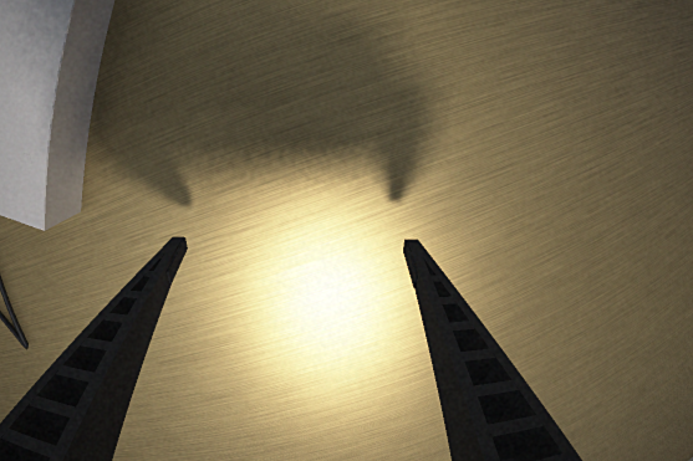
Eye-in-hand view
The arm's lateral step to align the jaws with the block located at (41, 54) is 0.10m left.
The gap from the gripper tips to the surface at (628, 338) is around 0.25m.
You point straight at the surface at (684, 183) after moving 0.25m right and 0.01m up.
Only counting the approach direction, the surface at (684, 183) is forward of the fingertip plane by 0.04m.
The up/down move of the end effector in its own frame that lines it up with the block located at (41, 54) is 0.08m up.
